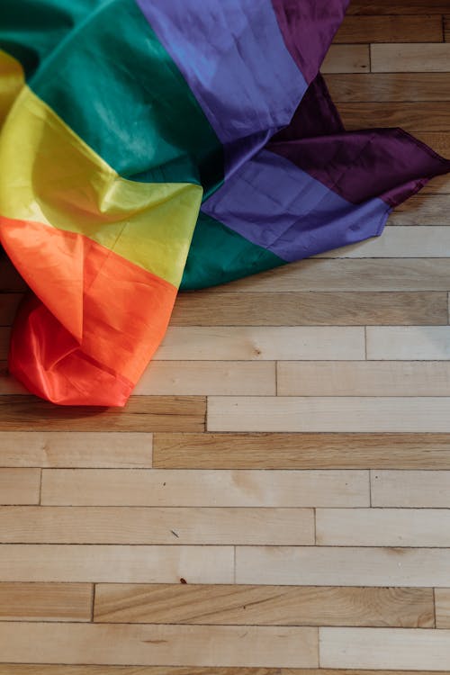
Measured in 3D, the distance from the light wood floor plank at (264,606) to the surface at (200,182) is 1.9 ft.
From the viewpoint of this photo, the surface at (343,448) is 5.3 ft away.
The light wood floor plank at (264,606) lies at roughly 5.2 ft from the camera.
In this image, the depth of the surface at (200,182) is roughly 5.2 ft.
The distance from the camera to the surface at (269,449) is 5.3 ft.
